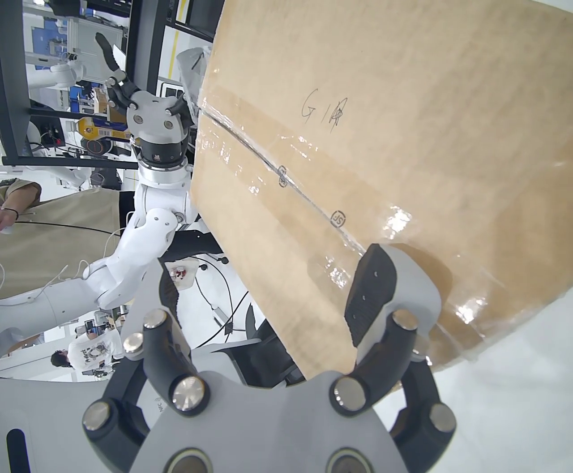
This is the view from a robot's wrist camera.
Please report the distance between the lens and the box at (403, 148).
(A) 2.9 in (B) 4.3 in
B
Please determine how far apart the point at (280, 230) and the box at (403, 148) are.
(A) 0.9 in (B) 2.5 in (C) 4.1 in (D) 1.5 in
C
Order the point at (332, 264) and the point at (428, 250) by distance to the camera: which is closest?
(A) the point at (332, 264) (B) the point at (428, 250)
B
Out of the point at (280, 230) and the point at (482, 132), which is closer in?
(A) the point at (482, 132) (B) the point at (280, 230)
A
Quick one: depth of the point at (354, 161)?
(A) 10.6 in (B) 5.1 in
B
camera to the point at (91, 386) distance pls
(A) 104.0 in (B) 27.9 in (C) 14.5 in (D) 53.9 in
C
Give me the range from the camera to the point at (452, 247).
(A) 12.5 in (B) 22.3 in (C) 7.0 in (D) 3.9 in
D
